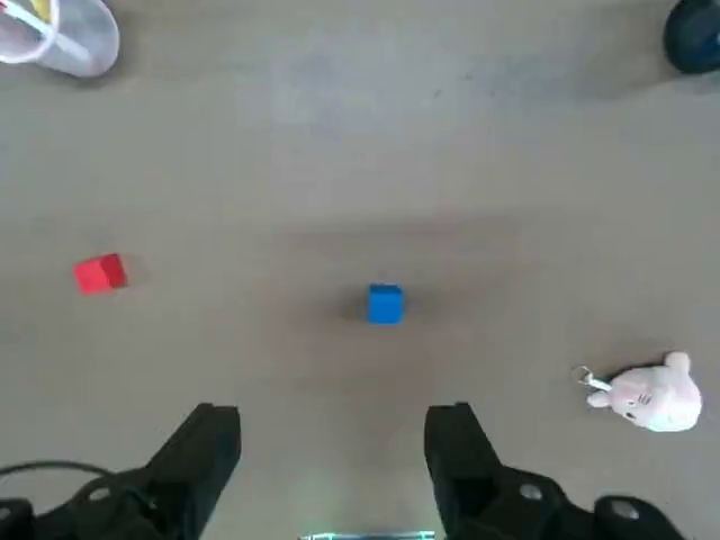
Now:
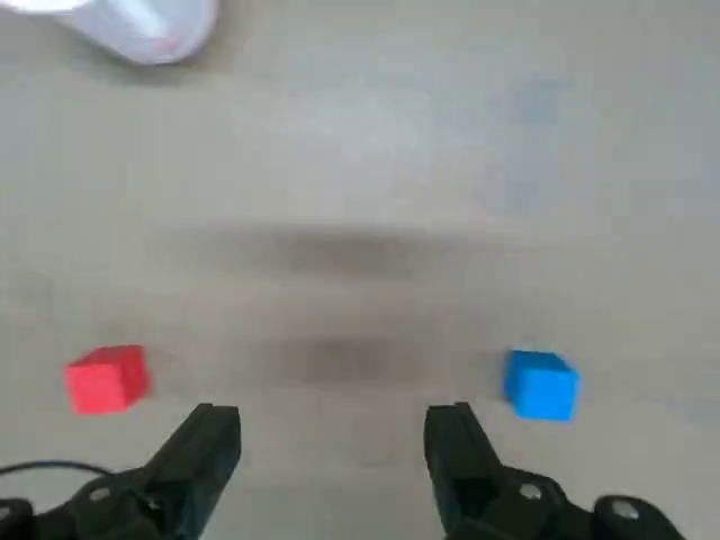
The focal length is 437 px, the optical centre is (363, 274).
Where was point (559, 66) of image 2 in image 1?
[335, 41]
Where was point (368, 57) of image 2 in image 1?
[218, 54]
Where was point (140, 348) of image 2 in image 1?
[118, 255]
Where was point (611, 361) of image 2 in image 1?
[409, 226]
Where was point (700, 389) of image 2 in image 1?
[472, 238]
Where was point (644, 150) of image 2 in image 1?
[399, 86]
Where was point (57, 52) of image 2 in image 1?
[36, 77]
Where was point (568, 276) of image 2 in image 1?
[369, 173]
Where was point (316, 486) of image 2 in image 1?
[241, 332]
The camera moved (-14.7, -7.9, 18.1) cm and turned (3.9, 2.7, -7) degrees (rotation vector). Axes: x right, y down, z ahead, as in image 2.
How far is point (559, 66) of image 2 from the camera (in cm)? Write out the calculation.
Same point in image 1: (335, 41)
Lens distortion: small
With the camera's turn undone = (335, 41) rotated by (-3.9, -2.7, 7) degrees = (342, 74)
Parallax in x = 342 - 559 = -217 px
Pixels from centre = 342 - 363 = -21 px
Depth = (focal length × move right - pixels from centre × move ahead) / parallax = (437 × (-14.7) - (-21) × 18.1) / (-217) = (-6423.9 - (-380.1)) / (-217) = -6043.8 / (-217) = 27.9 cm
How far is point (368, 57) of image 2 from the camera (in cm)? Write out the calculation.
Same point in image 1: (218, 54)
Lens distortion: small
With the camera's turn undone = (218, 54) rotated by (-3.9, -2.7, 7) degrees = (226, 70)
Parallax in x = 226 - 368 = -142 px
Pixels from centre = 226 - 363 = -137 px
Depth = (focal length × move right - pixels from centre × move ahead) / parallax = (437 × (-14.7) - (-137) × 18.1) / (-142) = (-6423.9 - (-2479.7)) / (-142) = -3944.2 / (-142) = 27.8 cm
